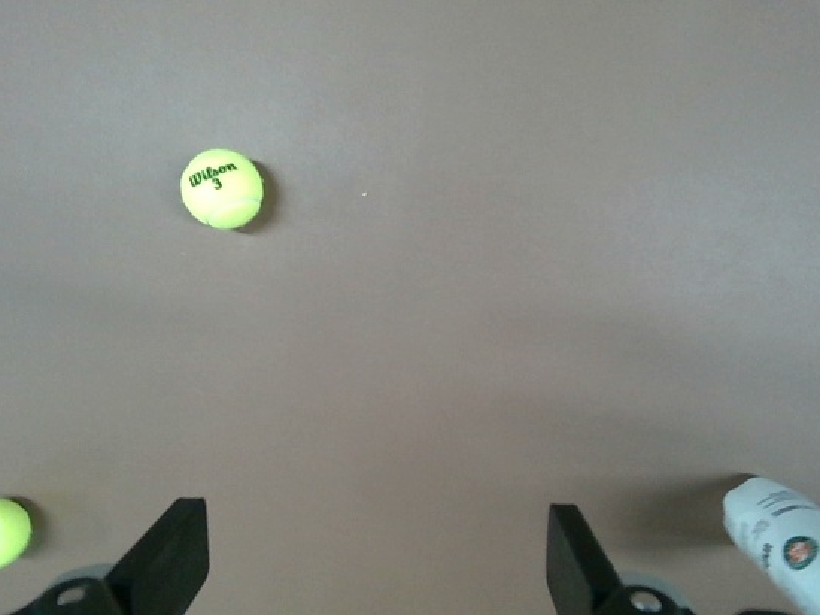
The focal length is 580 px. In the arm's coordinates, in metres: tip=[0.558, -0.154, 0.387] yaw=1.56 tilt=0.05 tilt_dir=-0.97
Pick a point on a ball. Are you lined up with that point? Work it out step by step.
Ball: at (222, 187)
Spot straight below the gripper: (420, 334)
Offset right in the picture ~ -0.160 m
Offset up in the picture ~ 0.136 m
Picture right, in the arm's axes = (cos(yaw), sin(yaw)) = (cos(1.56), sin(1.56)) = (0.011, 1.000)
Picture up, in the arm's axes = (-sin(yaw), cos(yaw)) = (-1.000, 0.011)
Move = offset right * picture right + offset up * picture up = -0.160 * (0.011, 1.000) + 0.136 * (-1.000, 0.011) = (-0.138, -0.159) m
Target = tip + move = (0.558, -0.154) + (-0.138, -0.159) = (0.420, -0.313) m
Distance to move = sqrt((-0.138)**2 + (-0.159)**2) = 0.211 m
Lined up (within 0.02 m)? 0.211 >= 0.02, so no
